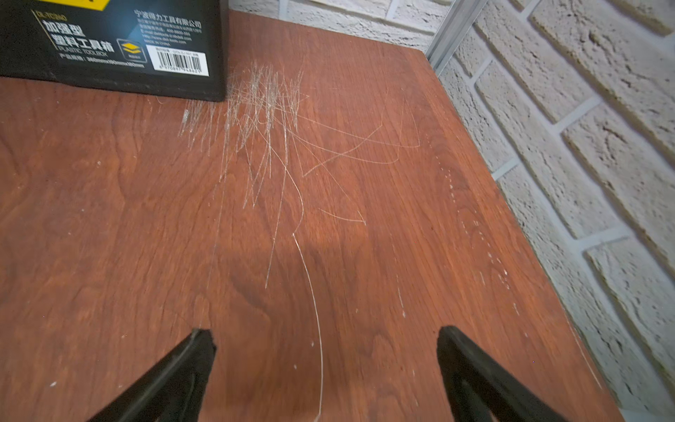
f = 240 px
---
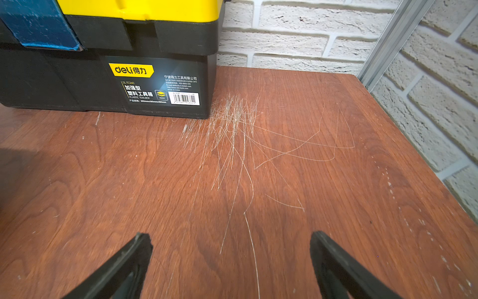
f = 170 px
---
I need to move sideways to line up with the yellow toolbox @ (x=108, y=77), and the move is one hundred sixty-nine millimetres left.
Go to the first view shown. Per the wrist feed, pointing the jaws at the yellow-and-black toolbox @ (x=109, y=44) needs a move up.
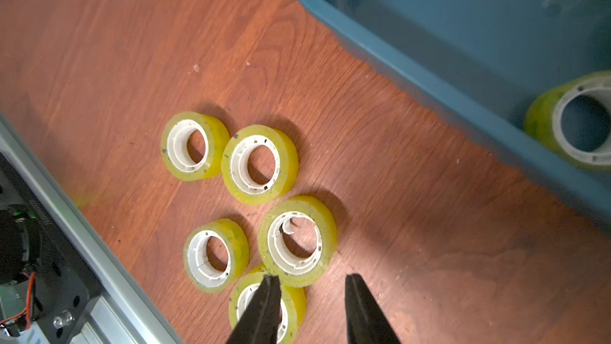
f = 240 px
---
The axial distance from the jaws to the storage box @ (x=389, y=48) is twenty-seven millimetres.
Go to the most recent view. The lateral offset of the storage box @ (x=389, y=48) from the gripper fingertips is twenty-four millimetres right.
